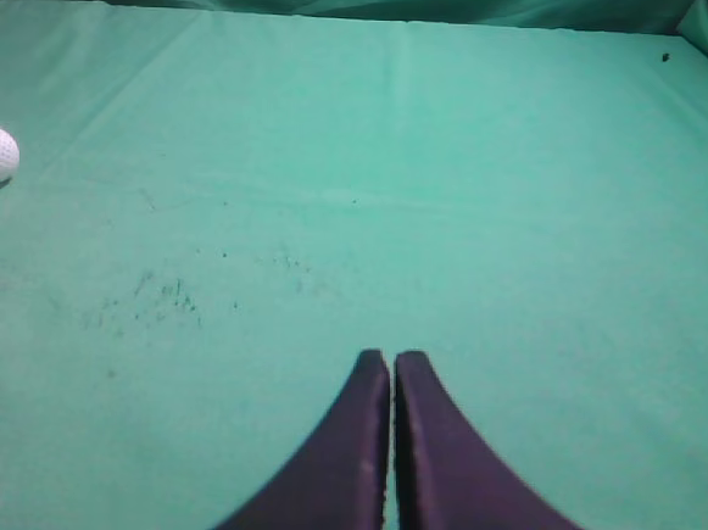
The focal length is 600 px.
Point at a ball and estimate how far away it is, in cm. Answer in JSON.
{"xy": [5, 155], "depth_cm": 40.1}
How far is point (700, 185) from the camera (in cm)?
42.6
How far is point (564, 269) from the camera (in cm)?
35.3
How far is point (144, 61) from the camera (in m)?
0.587
